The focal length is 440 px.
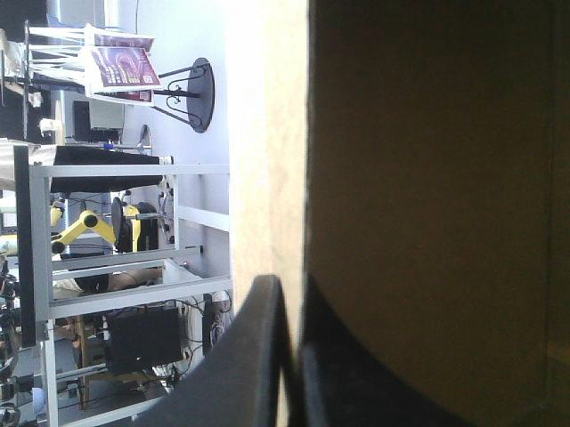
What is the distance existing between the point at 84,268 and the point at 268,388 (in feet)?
9.201

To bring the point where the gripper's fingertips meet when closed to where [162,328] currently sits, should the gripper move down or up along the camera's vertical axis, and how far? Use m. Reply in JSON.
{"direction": "down", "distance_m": 0.729}

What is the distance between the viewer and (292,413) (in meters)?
0.090

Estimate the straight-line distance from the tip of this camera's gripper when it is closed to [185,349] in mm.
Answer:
2595

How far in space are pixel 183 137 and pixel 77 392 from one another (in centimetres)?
189.2

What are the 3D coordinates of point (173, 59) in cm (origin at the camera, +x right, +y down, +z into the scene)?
(-69.5, -85.4, 284.4)

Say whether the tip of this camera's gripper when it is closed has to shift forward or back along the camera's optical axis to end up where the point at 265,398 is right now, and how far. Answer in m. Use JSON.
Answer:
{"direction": "back", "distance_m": 0.054}

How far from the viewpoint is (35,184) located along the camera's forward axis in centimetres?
149.8

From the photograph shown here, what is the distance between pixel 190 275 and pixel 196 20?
4.790ft

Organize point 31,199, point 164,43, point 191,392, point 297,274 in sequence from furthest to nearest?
point 164,43 → point 31,199 → point 297,274 → point 191,392

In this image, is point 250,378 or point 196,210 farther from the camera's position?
point 196,210

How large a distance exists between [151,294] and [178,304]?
0.800 m

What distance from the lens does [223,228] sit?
2.099m

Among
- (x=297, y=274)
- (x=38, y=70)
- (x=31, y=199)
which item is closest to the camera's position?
(x=297, y=274)

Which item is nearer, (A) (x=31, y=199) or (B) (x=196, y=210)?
(A) (x=31, y=199)

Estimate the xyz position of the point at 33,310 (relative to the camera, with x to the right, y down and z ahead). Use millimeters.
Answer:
(-803, 388, 1441)

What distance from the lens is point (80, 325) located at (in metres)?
3.007

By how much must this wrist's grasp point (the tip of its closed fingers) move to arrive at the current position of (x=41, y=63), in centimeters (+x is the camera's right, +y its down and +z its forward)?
(-113.8, -64.0, 198.9)

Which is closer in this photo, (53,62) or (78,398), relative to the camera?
(53,62)

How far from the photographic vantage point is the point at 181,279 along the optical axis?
2.615 m

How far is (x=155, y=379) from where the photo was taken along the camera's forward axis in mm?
3031

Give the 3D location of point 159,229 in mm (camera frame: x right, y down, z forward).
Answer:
(-885, 280, 3213)

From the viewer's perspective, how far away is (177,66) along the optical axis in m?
2.776

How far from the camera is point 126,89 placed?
214.6 cm

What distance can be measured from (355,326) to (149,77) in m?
2.251

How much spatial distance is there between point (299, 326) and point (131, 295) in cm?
174.9

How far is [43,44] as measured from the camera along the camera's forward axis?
2.122 m
